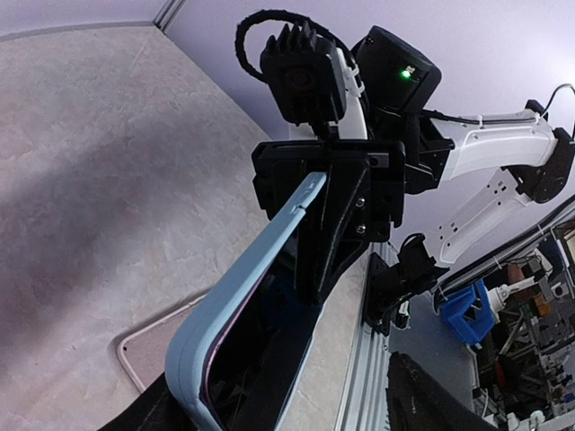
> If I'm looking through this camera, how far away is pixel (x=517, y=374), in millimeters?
2515 mm.
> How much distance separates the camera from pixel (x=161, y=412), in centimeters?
6.1 cm.
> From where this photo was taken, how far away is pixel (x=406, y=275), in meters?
0.534 m.
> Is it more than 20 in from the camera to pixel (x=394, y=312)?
Yes.
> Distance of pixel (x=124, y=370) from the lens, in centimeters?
22.6 cm.
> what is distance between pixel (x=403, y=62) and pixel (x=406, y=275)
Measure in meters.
0.410 m.
